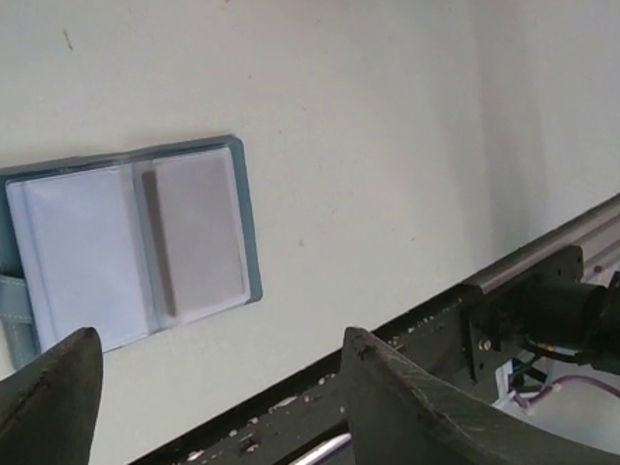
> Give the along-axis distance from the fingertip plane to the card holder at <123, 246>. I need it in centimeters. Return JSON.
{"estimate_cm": 13.2}
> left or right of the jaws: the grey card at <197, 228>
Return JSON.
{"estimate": "left"}
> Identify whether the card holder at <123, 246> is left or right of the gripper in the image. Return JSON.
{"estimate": "left"}
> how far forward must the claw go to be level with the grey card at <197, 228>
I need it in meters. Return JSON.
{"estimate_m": 0.157}
